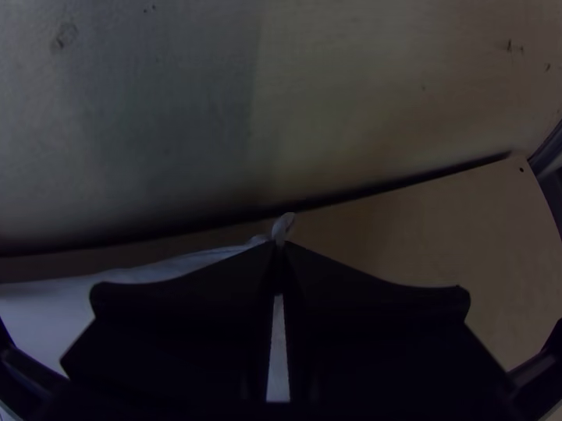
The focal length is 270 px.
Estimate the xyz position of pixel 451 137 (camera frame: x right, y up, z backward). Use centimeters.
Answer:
(14.6, 5.8, -18.9)

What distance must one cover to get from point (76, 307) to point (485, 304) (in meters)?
0.356

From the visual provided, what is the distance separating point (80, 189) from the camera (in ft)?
0.549

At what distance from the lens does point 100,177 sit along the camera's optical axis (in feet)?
0.526

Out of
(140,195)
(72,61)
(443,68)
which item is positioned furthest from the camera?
(140,195)

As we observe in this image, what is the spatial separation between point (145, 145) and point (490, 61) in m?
0.230

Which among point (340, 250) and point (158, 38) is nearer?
point (158, 38)

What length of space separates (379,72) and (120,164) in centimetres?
16.9

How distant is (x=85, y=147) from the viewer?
13.2 cm

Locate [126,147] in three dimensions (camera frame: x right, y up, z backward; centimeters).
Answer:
(-9.5, 3.6, -14.1)

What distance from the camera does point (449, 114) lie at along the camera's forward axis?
16.2 centimetres

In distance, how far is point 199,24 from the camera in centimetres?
8.5

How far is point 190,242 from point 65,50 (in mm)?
180

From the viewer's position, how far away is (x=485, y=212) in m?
0.205

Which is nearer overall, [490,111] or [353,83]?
[353,83]

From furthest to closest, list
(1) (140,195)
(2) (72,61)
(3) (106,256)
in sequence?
(3) (106,256), (1) (140,195), (2) (72,61)

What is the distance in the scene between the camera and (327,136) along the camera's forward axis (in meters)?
0.166

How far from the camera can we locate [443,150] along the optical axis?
0.667 feet

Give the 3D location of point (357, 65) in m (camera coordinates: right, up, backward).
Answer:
(0.040, 0.072, -0.118)

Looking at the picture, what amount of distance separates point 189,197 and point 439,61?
0.200 m

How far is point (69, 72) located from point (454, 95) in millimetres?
230

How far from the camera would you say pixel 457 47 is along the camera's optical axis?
107mm

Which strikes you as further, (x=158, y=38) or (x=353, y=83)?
(x=353, y=83)
